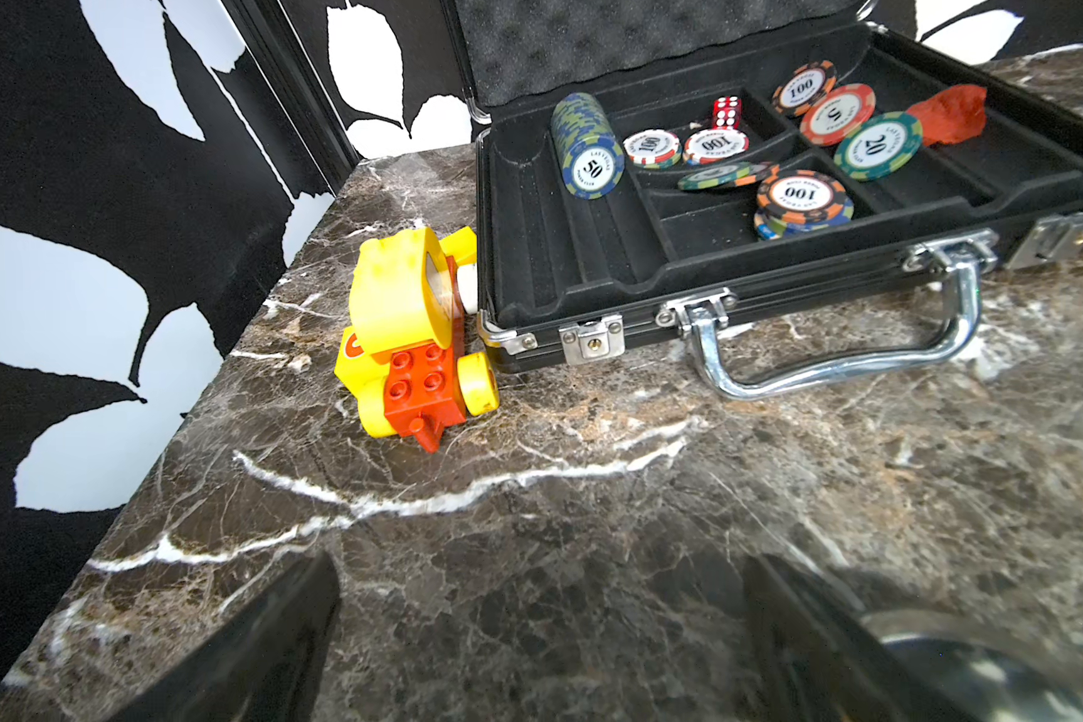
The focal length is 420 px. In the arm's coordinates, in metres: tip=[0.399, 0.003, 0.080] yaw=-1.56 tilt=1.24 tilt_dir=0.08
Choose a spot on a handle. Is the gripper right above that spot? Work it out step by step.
Handle: at (959, 260)
Going straight down, the gripper lands at: (575, 637)
Gap right in the picture ≈ 0.166 m
Gap up in the picture ≈ 0.107 m
Picture right, in the arm's axes = (cos(yaw), sin(yaw)) = (cos(-1.56), sin(-1.56)) = (0.011, -1.000)
Picture up, in the arm's axes = (-sin(yaw), cos(yaw)) = (1.000, 0.011)
Move = gap right * picture right + gap up * picture up = 0.166 * (0.011, -1.000) + 0.107 * (1.000, 0.011) = (0.109, -0.165) m
New position = tip + move = (0.399, 0.003) + (0.109, -0.165) = (0.508, -0.162) m
Length of the move = sqrt(0.109^2 + (-0.165)^2) = 0.198 m
Lined up (within 0.02 m)? 0.198 >= 0.02, so no
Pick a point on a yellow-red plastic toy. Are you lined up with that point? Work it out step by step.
Yellow-red plastic toy: at (407, 372)
Going straight down, the gripper lands at: (575, 637)
Gap right in the picture ≈ -0.067 m
Gap up in the picture ≈ 0.093 m
Picture right, in the arm's axes = (cos(yaw), sin(yaw)) = (cos(-1.56), sin(-1.56)) = (0.011, -1.000)
Picture up, in the arm's axes = (-sin(yaw), cos(yaw)) = (1.000, 0.011)
Move = gap right * picture right + gap up * picture up = -0.067 * (0.011, -1.000) + 0.093 * (1.000, 0.011) = (0.092, 0.068) m
New position = tip + move = (0.399, 0.003) + (0.092, 0.068) = (0.491, 0.071) m
Length of the move = sqrt(0.092^2 + 0.068^2) = 0.114 m
Lined up (within 0.02 m)? 0.114 >= 0.02, so no
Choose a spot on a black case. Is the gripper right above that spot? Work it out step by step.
Black case: at (592, 258)
Going straight down, the gripper lands at: (575, 637)
Gap right in the picture ≈ 0.022 m
Gap up in the picture ≈ 0.166 m
Picture right, in the arm's axes = (cos(yaw), sin(yaw)) = (cos(-1.56), sin(-1.56)) = (0.011, -1.000)
Picture up, in the arm's axes = (-sin(yaw), cos(yaw)) = (1.000, 0.011)
Move = gap right * picture right + gap up * picture up = 0.022 * (0.011, -1.000) + 0.166 * (1.000, 0.011) = (0.166, -0.020) m
New position = tip + move = (0.399, 0.003) + (0.166, -0.020) = (0.565, -0.017) m
Length of the move = sqrt(0.166^2 + (-0.020)^2) = 0.167 m
Lined up (within 0.02 m)? 0.167 >= 0.02, so no
